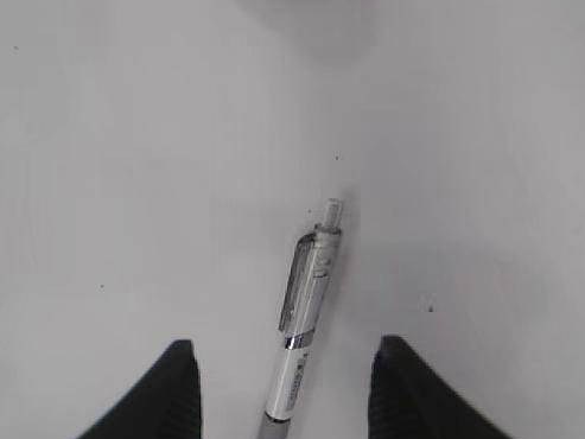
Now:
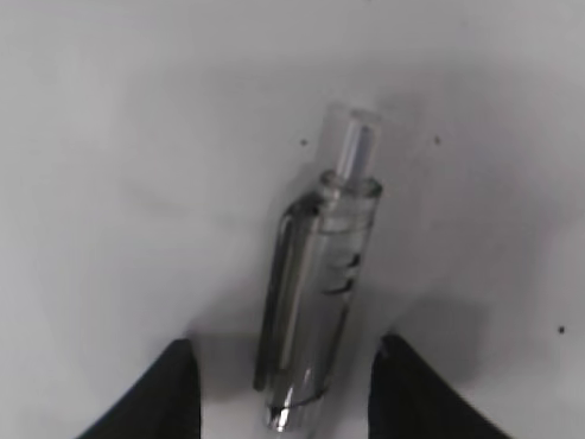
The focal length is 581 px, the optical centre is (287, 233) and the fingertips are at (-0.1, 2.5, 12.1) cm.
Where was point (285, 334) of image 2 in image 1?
[295, 298]
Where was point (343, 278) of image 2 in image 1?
[323, 269]
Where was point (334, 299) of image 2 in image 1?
[319, 280]
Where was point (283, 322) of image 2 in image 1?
[295, 292]
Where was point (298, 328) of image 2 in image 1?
[302, 293]
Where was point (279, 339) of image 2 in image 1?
[293, 300]
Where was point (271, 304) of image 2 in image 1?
[290, 283]
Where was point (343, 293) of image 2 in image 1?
[323, 277]
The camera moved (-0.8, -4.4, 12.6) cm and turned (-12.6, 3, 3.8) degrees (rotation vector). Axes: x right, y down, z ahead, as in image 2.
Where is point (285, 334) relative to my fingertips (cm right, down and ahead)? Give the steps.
In image 1: (295, 298)
Lens distortion: small
With the camera's turn undone = (295, 298) rotated by (12.6, -3, -3.8) degrees = (265, 170)
Shift in y = 170 - 334 = -164 px
Pixels from centre = 170 - 233 = -63 px
Depth = (focal length * move down - pixels from centre * move ahead) / shift = (581 * (-4.4) - (-63) * 12.6) / (-164) = (-2556.4 - (-793.8)) / (-164) = -1762.6 / (-164) = 10.7 cm
Right of the camera = (x - centre x) * depth / focal length = (285 - 287) * 10.7 / 581 = 0.0 cm
Down from the camera = (y - centre y) * depth / focal length = (334 - 233) * 10.7 / 581 = 1.9 cm
Offset = (right, down, depth) - fingertips = (0.0, 1.9, 10.7) - (-0.1, 2.5, 12.1) = (0.1, -0.6, -1.4) cm
Is that point where the fingertips would close? maybe
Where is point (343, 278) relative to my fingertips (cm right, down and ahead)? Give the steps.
In image 1: (323, 269)
Lens distortion: small
With the camera's turn undone = (323, 269) rotated by (12.6, -3, -3.8) degrees = (291, 139)
Shift in y = 139 - 278 = -139 px
Pixels from centre = 139 - 233 = -94 px
Depth = (focal length * move down - pixels from centre * move ahead) / shift = (581 * (-4.4) - (-94) * 12.6) / (-139) = (-2556.4 - (-1184.4)) / (-139) = -1372 / (-139) = 9.9 cm
Right of the camera = (x - centre x) * depth / focal length = (343 - 287) * 9.9 / 581 = 1.0 cm
Down from the camera = (y - centre y) * depth / focal length = (278 - 233) * 9.9 / 581 = 0.8 cm
Offset = (right, down, depth) - fingertips = (1.0, 0.8, 9.9) - (-0.1, 2.5, 12.1) = (1.1, -1.7, -2.2) cm
Is that point where the fingertips would close? no
